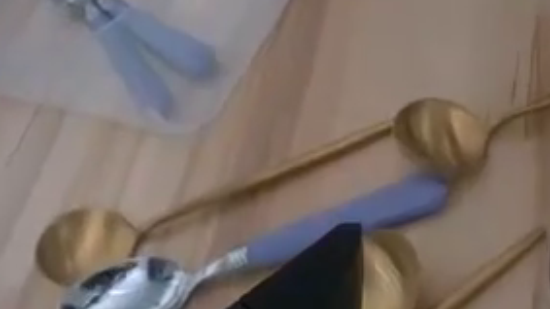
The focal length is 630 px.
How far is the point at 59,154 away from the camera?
0.36m

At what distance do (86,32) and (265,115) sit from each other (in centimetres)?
15.6

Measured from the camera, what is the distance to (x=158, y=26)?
372mm

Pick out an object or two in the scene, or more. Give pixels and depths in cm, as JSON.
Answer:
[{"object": "gold spoon bowl", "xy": [391, 282], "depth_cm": 22.6}]

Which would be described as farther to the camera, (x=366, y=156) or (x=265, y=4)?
(x=265, y=4)

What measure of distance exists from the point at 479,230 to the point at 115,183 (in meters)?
0.18

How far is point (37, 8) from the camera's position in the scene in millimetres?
450

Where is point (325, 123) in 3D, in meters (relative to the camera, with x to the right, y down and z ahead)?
(0.025, -0.015, 0.301)

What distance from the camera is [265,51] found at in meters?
0.34

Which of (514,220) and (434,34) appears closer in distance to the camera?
(514,220)

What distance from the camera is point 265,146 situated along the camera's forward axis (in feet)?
1.01

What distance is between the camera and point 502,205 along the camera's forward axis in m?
0.24

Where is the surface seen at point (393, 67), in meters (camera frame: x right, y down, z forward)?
(0.058, -0.043, 0.303)

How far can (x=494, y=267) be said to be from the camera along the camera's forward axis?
0.746ft

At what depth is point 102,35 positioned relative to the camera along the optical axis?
0.38 m

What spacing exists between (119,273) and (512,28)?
20.7 centimetres

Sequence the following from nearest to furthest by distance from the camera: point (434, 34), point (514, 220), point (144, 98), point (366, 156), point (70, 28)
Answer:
1. point (514, 220)
2. point (366, 156)
3. point (434, 34)
4. point (144, 98)
5. point (70, 28)

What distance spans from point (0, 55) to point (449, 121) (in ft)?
0.99
